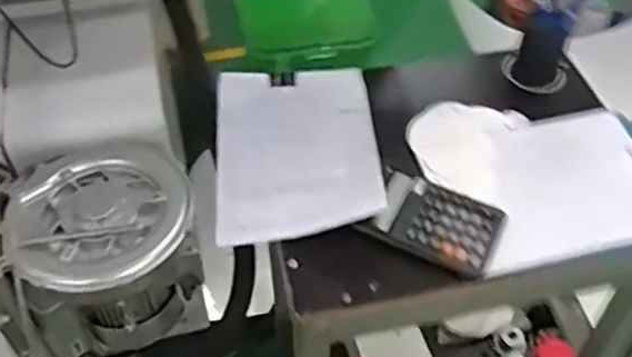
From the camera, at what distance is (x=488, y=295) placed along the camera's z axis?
0.817 metres

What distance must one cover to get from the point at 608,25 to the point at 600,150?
3.626 ft

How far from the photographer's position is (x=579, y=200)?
901mm

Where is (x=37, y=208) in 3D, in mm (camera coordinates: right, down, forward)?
(-353, 38, 882)

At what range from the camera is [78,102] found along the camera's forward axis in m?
0.985

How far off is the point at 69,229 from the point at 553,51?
713mm

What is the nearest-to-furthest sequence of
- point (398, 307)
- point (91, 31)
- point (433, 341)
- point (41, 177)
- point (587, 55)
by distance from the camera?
point (398, 307) → point (41, 177) → point (91, 31) → point (433, 341) → point (587, 55)

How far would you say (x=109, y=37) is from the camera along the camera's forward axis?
1.097 m

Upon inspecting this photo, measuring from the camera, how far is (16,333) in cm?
85.5

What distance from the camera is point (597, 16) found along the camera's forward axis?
1.865 meters

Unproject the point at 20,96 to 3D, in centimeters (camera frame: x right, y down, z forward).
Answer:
(-42.0, -11.7, 98.6)

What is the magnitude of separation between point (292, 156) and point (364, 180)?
0.106m

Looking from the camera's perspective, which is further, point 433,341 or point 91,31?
point 433,341

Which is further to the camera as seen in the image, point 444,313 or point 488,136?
point 488,136

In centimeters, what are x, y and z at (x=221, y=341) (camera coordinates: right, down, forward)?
(-17.5, 30.3, 128.5)

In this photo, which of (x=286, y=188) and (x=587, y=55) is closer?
(x=286, y=188)

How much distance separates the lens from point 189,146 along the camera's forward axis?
1677mm

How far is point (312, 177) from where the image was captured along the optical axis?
0.863 meters

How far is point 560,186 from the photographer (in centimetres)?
90.7

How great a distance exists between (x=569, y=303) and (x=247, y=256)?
0.662 meters

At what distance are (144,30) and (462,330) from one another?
0.827 metres

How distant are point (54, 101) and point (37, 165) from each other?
0.097m

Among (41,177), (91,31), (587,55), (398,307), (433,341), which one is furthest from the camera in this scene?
(587,55)
